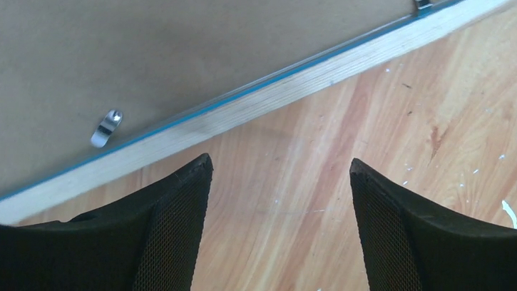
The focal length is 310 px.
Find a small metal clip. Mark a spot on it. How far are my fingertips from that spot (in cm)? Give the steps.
Where the fingertips would meet: pixel (279, 161), depth ≈ 14.9 cm
Small metal clip: pixel (112, 120), depth ≈ 17.3 cm
Ahead = object depth − fingertip depth = 17.3 − 14.9 = 2.4 cm
Right of the fingertips ≈ -9.4 cm
Down from the fingertips ≈ -2.0 cm
Straight-line distance = √(ahead² + right² + down²) = √(2.4² + (-9.4)² + (-2.0)²) = 9.9 cm
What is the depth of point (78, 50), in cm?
16.0
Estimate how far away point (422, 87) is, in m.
0.195
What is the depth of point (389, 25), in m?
0.179
